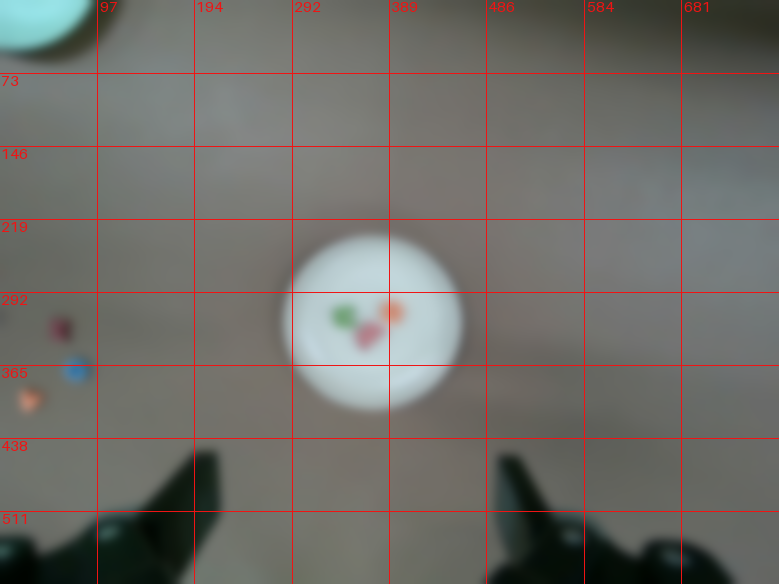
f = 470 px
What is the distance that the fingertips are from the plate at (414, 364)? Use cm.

~39.4 centimetres.

